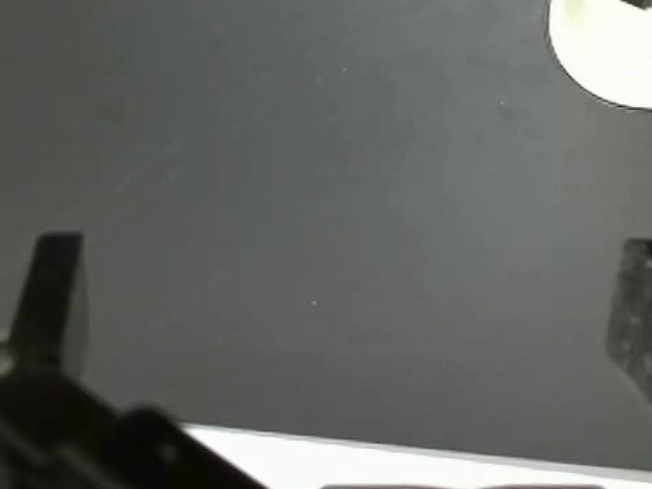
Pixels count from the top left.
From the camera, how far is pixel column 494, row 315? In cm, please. 68.9 centimetres
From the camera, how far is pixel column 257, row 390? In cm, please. 77.9 centimetres
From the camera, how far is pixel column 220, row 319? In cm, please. 74.6 centimetres
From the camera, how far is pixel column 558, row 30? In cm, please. 47.8 centimetres
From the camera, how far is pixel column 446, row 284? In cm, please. 68.4 centimetres
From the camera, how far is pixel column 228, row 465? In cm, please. 9.4 centimetres
